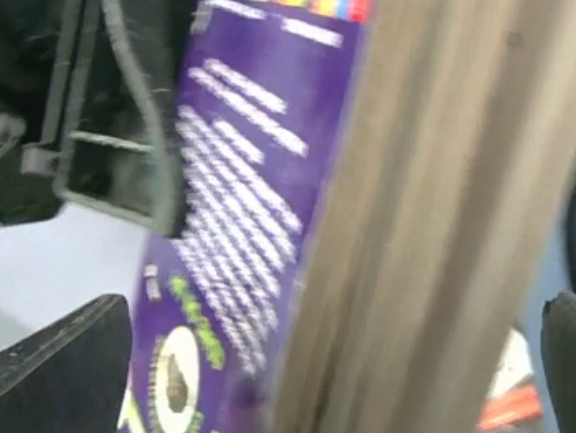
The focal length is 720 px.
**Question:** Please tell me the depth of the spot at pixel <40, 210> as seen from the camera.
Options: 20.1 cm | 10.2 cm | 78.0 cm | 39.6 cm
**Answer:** 39.6 cm

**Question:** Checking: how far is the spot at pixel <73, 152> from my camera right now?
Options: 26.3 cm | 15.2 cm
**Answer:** 26.3 cm

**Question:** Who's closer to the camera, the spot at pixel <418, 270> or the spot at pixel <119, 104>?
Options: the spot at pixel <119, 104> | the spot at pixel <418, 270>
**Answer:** the spot at pixel <418, 270>

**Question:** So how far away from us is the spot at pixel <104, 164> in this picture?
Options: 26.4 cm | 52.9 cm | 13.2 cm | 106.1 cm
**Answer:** 26.4 cm

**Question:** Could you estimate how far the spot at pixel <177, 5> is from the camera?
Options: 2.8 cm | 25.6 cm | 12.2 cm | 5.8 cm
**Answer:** 25.6 cm

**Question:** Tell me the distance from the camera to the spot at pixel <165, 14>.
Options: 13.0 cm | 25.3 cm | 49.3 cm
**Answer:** 25.3 cm

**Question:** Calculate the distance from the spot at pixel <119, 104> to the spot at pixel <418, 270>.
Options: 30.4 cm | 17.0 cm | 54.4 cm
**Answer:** 17.0 cm

